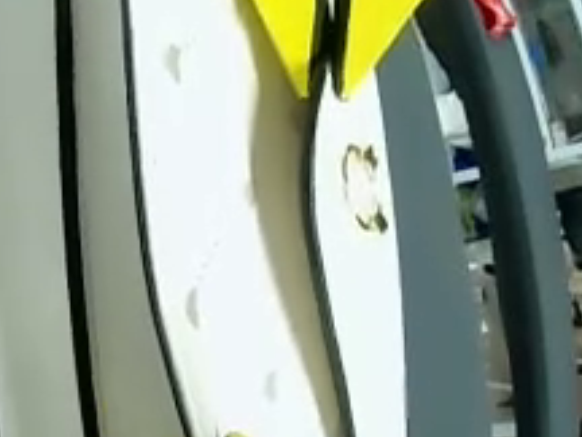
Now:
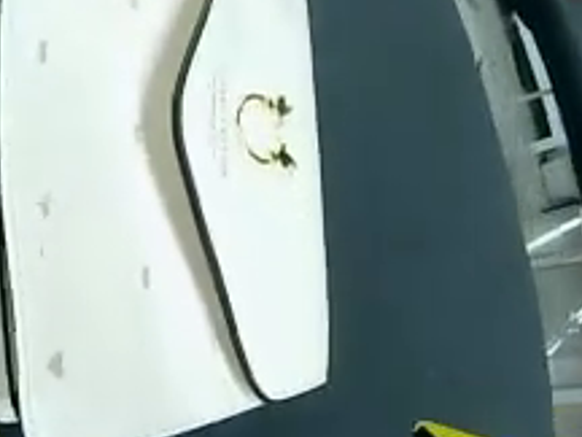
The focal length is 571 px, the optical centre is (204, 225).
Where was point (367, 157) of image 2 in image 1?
hidden
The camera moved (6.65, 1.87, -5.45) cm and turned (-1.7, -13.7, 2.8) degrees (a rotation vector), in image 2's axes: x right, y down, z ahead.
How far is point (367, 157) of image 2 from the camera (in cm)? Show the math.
Same point in image 1: hidden, so can't triangulate
Estimated depth ≈ 35.0 cm
